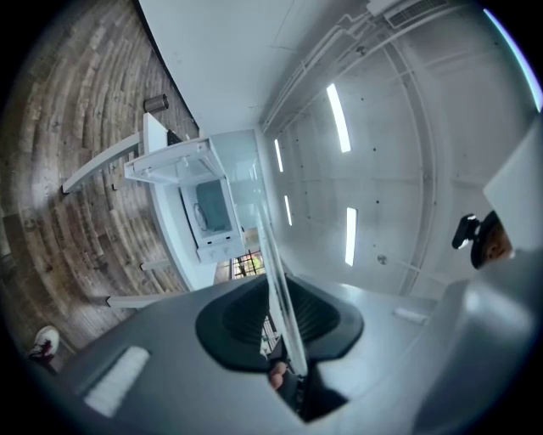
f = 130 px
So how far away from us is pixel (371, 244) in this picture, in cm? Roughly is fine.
224 cm.
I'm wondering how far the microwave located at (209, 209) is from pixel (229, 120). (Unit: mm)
4543 mm.
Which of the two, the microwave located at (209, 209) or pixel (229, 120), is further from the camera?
Pixel (229, 120).
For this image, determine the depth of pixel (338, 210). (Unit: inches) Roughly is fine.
124 in.
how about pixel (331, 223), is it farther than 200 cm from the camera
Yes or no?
Yes.
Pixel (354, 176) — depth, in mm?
2435 mm.
